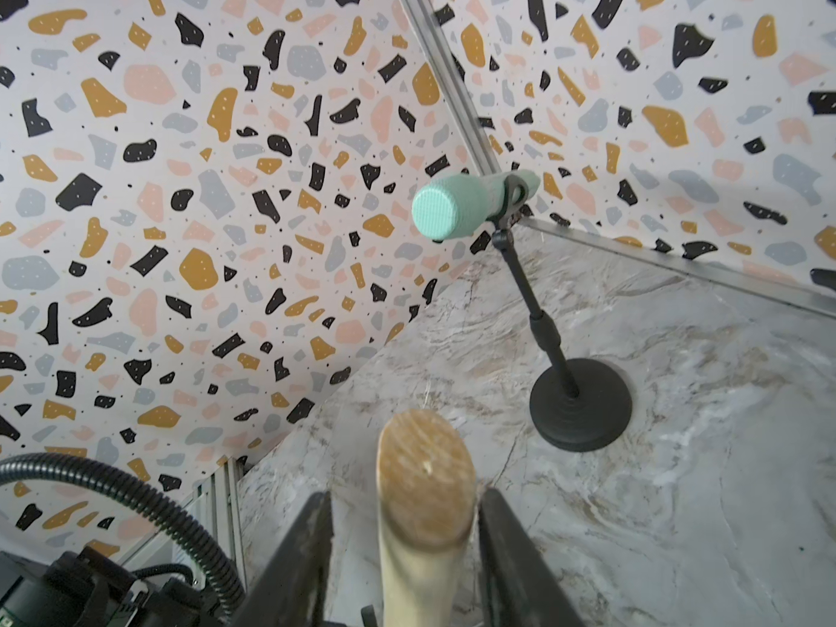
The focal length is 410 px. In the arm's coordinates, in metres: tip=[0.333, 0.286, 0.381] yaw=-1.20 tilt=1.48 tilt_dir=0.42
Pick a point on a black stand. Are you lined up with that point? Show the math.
Black stand: at (581, 397)
Spot straight below the gripper: (407, 512)
Offset right in the picture ≈ 0.051 m
Offset up in the picture ≈ 0.287 m
Picture right, in the arm's axes = (cos(yaw), sin(yaw)) = (cos(-1.20), sin(-1.20)) = (0.362, -0.932)
Picture up, in the arm's axes = (-sin(yaw), cos(yaw)) = (0.932, 0.362)
Move = offset right × picture right + offset up × picture up = 0.051 × (0.362, -0.932) + 0.287 × (0.932, 0.362) = (0.286, 0.056) m
Target = tip + move = (0.333, 0.286) + (0.286, 0.056) = (0.619, 0.342) m
Length of the move = √(0.286² + 0.056²) = 0.291 m
Lined up (within 0.02 m)? 0.291 ≥ 0.02, so no
